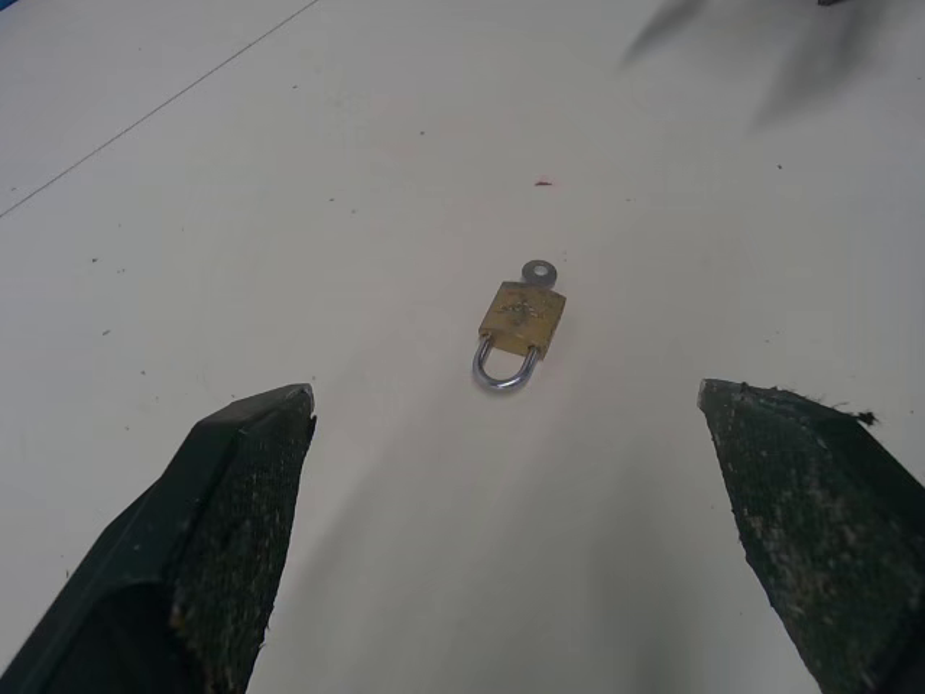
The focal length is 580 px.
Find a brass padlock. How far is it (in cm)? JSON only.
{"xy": [525, 311], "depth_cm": 18.7}
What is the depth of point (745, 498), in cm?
8.8
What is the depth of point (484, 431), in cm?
17.3
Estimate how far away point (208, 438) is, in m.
0.07
